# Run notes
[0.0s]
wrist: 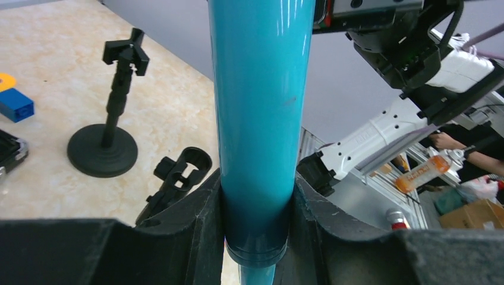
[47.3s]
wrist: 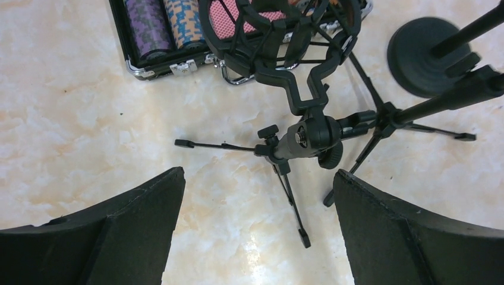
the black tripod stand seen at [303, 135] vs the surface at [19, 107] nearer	The black tripod stand seen at [303, 135].
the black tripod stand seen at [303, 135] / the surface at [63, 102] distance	32 cm.
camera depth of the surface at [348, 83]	33 cm.
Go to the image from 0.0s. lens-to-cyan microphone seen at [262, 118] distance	9 cm.
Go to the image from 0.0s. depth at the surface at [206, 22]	74 cm.
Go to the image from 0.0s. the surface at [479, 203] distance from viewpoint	241 cm.
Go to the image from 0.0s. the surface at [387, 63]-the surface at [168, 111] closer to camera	The surface at [387, 63].
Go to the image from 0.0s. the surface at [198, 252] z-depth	7 cm.
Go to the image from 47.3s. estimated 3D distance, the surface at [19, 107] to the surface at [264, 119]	30 cm.
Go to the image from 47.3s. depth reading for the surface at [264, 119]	32 cm.
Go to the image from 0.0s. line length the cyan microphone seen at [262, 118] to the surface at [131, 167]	45 cm.
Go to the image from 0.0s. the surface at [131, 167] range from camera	47 cm.
